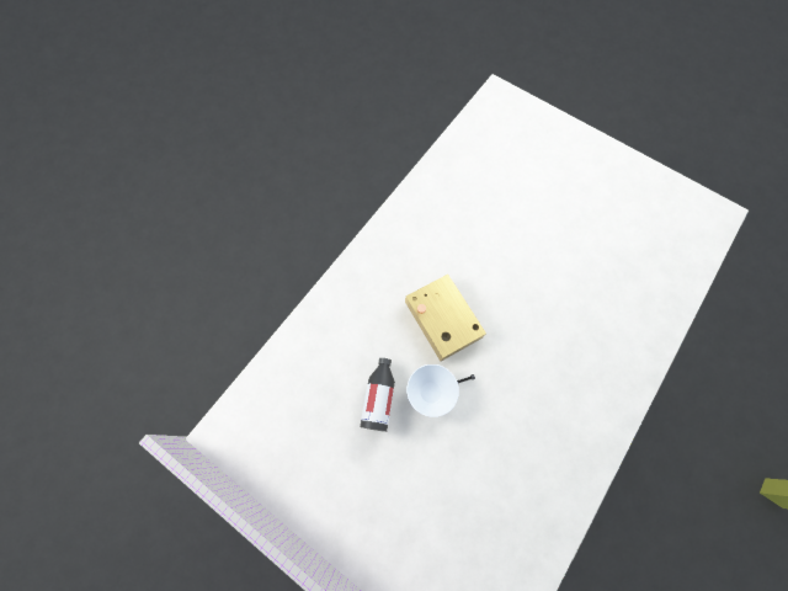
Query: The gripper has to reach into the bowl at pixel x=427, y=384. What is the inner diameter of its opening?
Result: around 4 inches
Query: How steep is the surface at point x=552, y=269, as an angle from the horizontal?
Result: around 0 deg
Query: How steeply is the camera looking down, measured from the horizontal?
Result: around 70 deg
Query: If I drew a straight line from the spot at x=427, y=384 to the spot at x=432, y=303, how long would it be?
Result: around 8 inches
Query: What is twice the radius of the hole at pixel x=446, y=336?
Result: around 1 inch
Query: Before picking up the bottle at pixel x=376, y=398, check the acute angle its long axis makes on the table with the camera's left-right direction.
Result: around 81 deg
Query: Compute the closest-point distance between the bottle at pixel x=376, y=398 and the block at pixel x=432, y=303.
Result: around 4 inches
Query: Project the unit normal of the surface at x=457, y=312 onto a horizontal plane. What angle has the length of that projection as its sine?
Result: around 0 deg
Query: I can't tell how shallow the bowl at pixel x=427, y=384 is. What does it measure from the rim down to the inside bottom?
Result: around 2 inches
